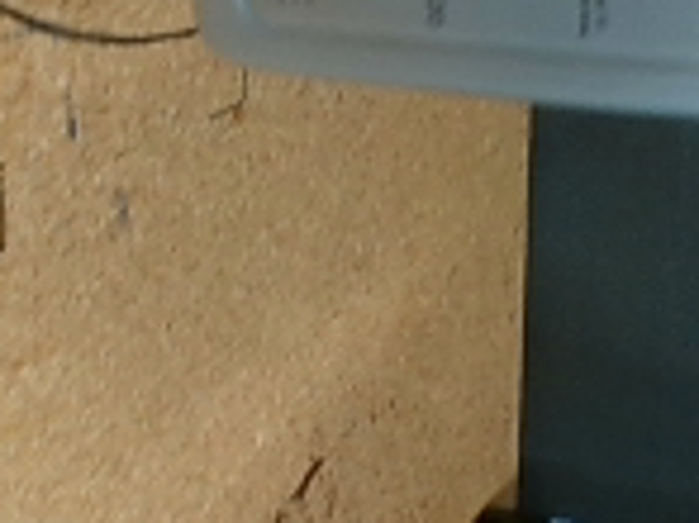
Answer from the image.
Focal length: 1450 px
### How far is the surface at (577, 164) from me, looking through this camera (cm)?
60.5 cm

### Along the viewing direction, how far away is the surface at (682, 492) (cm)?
63.9 cm

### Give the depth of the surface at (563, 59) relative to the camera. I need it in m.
0.217 m

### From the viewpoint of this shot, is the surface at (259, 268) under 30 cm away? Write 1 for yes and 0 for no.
0

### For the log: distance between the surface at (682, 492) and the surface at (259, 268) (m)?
0.296 m

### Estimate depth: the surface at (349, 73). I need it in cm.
23.2 cm

